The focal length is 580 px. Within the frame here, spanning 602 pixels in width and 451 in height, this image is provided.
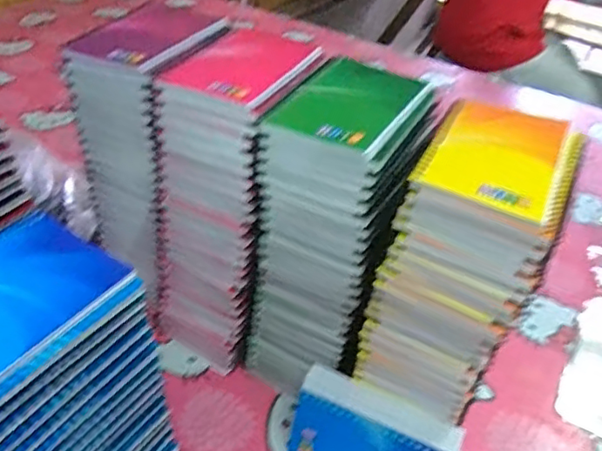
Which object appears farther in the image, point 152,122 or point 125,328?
point 152,122

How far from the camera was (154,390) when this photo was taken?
37.4 cm

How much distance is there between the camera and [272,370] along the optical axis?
0.551 m

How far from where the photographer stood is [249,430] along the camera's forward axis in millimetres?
532

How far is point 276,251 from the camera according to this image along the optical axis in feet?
1.537

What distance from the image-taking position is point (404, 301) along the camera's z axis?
41.9 centimetres

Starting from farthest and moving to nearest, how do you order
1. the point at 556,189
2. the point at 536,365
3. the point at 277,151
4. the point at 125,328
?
the point at 536,365
the point at 277,151
the point at 556,189
the point at 125,328

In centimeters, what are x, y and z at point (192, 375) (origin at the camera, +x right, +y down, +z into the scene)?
(-10.8, 14.9, 56.8)

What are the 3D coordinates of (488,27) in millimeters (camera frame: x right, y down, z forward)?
(569, -603, 1785)

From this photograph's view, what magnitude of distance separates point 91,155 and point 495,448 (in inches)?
18.20

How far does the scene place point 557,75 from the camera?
1.855 meters

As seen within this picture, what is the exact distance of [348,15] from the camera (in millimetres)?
2789

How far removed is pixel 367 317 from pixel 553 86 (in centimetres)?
167.7

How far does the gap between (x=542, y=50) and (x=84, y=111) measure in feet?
5.507

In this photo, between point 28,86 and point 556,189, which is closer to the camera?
point 556,189

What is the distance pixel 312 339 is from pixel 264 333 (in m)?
0.052

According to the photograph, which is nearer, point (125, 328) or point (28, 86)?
point (125, 328)

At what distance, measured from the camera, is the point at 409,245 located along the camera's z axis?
391 millimetres

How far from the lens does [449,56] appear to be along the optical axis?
6.168 feet

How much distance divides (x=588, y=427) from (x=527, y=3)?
4.906ft

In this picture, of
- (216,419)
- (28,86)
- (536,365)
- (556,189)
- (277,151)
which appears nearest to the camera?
(556,189)

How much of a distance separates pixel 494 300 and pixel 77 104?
37.0cm

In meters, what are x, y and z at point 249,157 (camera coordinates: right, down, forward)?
(-0.039, -0.051, 0.433)
